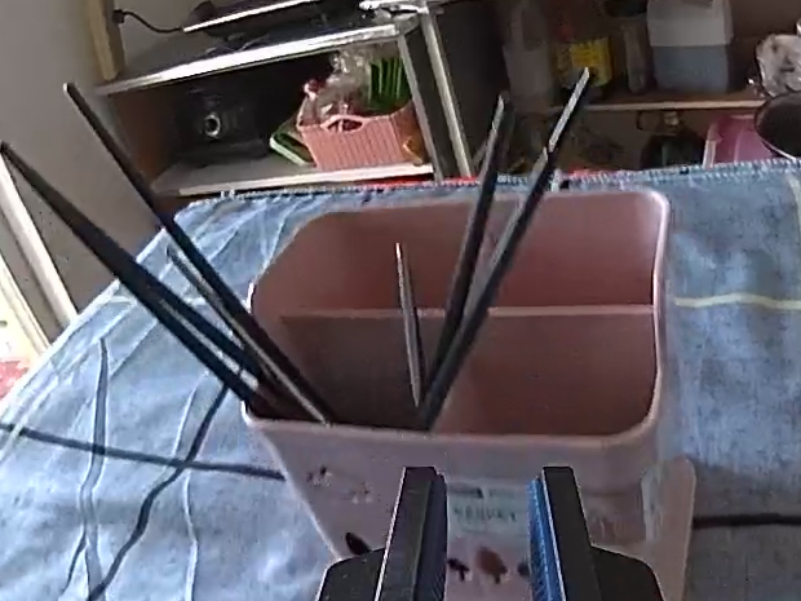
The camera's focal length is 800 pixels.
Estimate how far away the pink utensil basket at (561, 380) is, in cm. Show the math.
Physical size ≈ 14.2 cm
Edges: (256, 430), (664, 401)
Apparent size = √((664 − 256)² + (430 − 401)²) = 409 px
Distance from the camera = focal length × physical size ÷ apparent size = 800 × 14.2 ÷ 409 = 27.8 cm
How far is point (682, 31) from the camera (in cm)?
143.6
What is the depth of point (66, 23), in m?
1.381
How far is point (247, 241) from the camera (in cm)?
63.5
